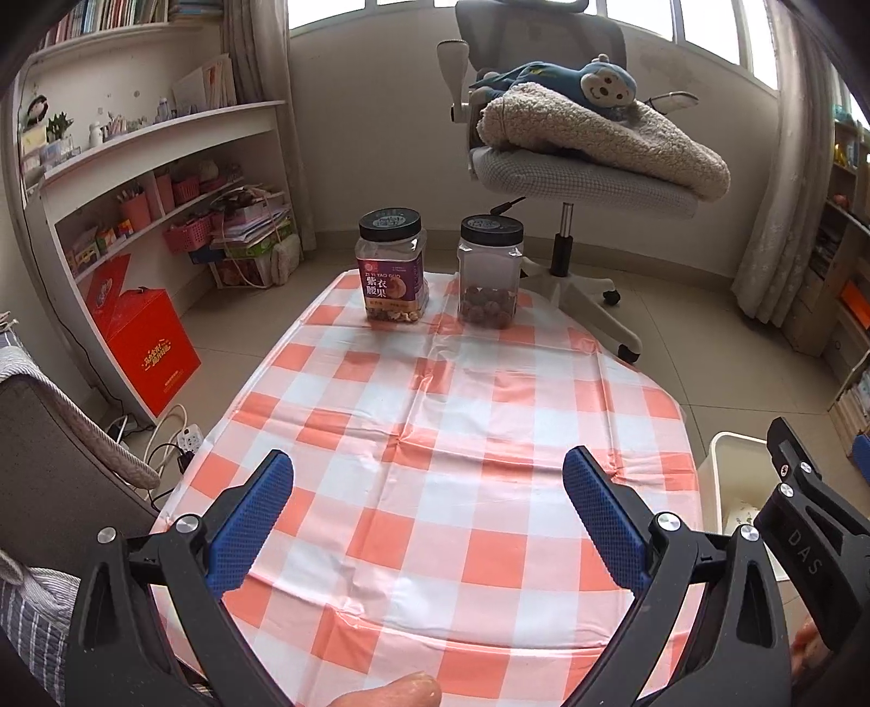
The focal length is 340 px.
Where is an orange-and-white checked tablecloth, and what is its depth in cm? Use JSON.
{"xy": [435, 414], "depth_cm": 40.5}
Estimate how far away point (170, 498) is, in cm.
30.4
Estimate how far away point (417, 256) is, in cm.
48.2
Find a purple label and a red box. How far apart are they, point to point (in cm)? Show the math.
Purple label: at (391, 267), depth ≈ 47.6 cm
Red box: at (144, 343), depth ≈ 68.0 cm
Gap in the image plane ≈ 73.7 cm
Depth gap = 68.0 - 47.6 = 20.4 cm
Distance = √(gap in the image plane² + depth gap²) = √(73.7² + 20.4²) = 76.5 cm
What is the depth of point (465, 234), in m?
0.453
